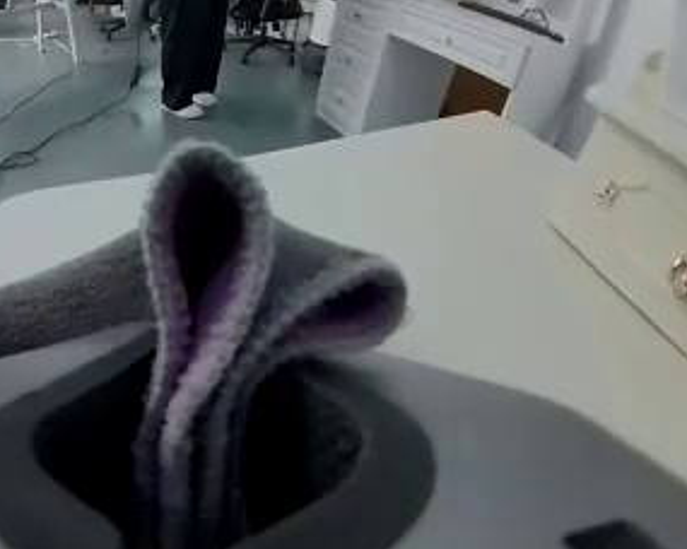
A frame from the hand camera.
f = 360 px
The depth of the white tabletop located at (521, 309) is 18.9 cm.
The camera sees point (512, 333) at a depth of 17.8 cm.
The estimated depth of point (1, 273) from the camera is 11.1 cm.
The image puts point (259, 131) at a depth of 174.0 cm.
